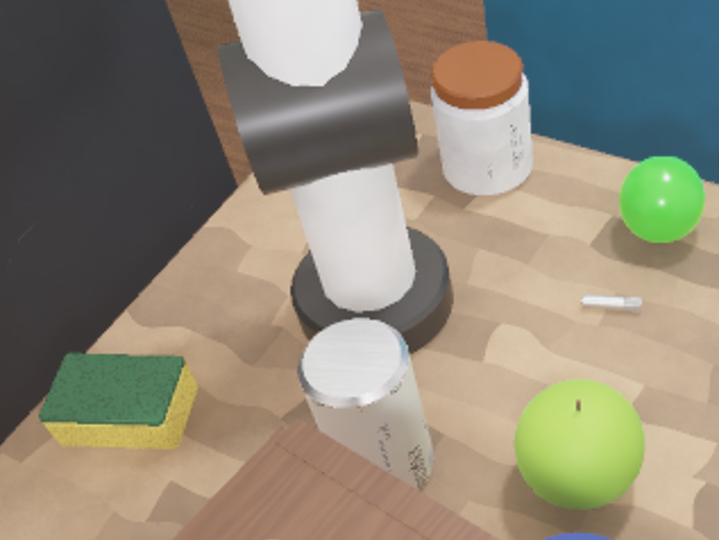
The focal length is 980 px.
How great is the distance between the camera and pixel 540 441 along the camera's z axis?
0.58 meters

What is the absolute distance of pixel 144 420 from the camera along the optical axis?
687 millimetres

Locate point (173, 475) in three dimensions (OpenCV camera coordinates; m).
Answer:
(-0.127, 0.143, 0.696)

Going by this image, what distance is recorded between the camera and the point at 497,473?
64.4cm

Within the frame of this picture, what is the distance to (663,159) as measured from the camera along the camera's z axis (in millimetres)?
725

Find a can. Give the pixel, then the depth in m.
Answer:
(368,395), 0.559 m

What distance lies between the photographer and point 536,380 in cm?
69.0

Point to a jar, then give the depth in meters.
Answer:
[481, 116], 0.763 meters

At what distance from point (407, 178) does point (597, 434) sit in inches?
14.12

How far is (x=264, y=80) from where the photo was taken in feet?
1.92

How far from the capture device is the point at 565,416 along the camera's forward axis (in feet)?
1.89

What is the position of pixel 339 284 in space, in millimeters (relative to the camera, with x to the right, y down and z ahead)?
(-13, 11, 704)

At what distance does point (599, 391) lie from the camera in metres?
0.59
